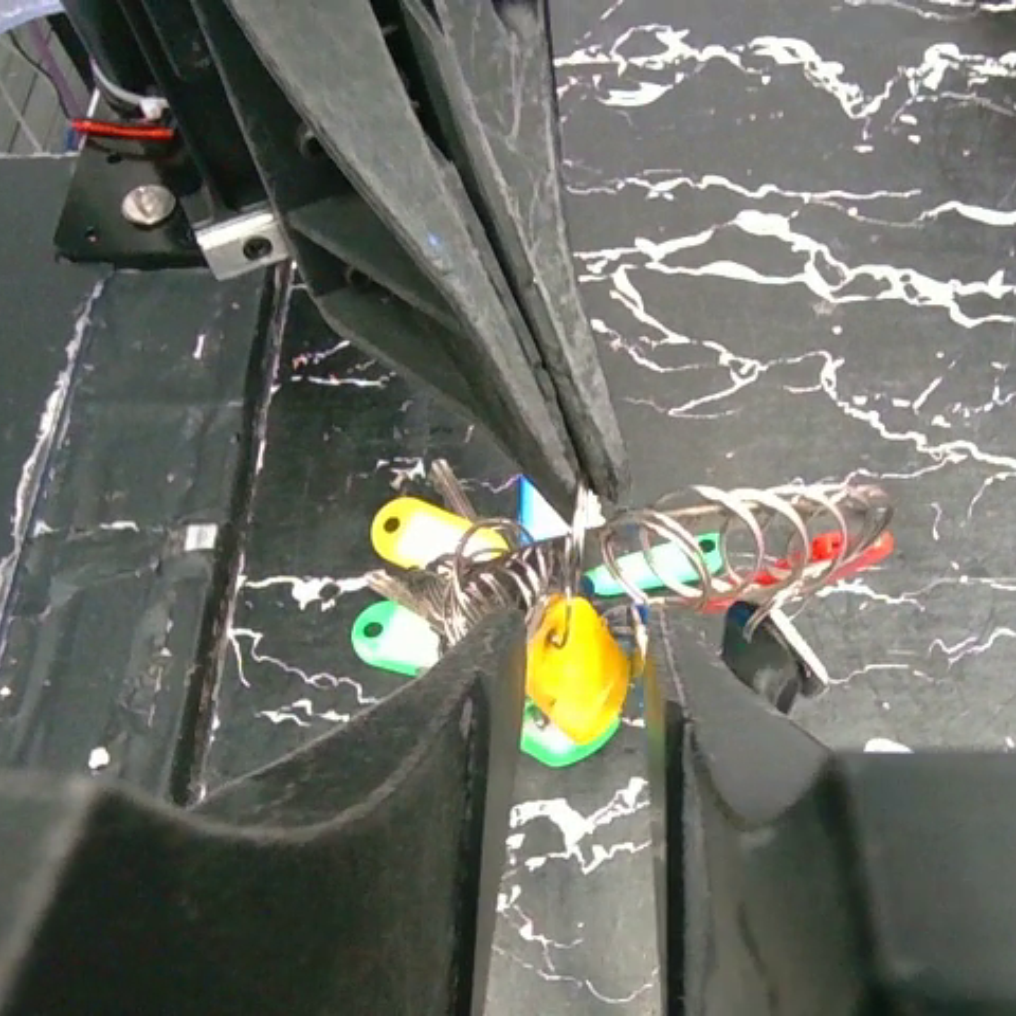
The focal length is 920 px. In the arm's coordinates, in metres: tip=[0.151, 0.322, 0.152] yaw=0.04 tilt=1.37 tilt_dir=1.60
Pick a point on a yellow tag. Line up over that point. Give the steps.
Yellow tag: at (418, 530)
Spot straight below the gripper: (584, 798)
Offset right in the image ≈ -0.056 m
Offset up in the image ≈ 0.085 m
Image right, in the arm's axes = (cos(yaw), sin(yaw)) = (cos(0.04), sin(0.04)) = (0.999, 0.040)
Image up, in the arm's axes = (-sin(yaw), cos(yaw)) = (-0.040, 0.999)
Move = offset right × image right + offset up × image up = -0.056 × (0.999, 0.040) + 0.085 × (-0.040, 0.999) = (-0.059, 0.083) m
Target = tip + move = (0.151, 0.322) + (-0.059, 0.083) = (0.092, 0.405) m
Length of the move = √((-0.059)² + 0.083²) = 0.102 m
Already lined up (within 0.02 m)? 0.102 ≥ 0.02, so no
